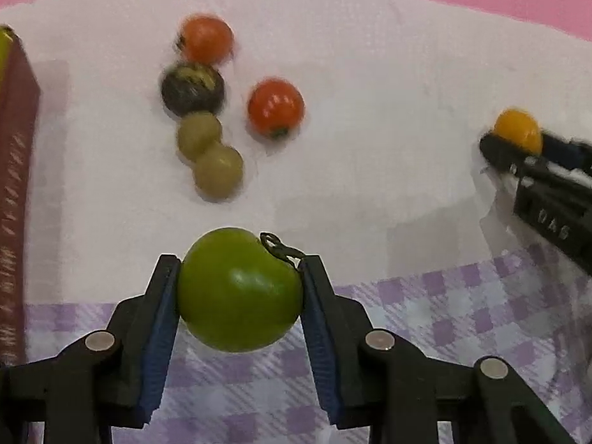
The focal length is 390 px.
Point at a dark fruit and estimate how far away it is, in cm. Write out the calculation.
Pixel: (191, 87)
Endpoints: (161, 89), (224, 89)
Size in the image = 224 − 161 = 63 px
Real size ≈ 3.5 cm
Distance = focal length × real size ÷ size in the image = 390 × 3.5 ÷ 63 = 21.7 cm
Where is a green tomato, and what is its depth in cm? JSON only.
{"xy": [241, 297], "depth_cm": 9.9}
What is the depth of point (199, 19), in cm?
22.9
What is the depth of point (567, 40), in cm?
33.0
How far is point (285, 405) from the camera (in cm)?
14.4
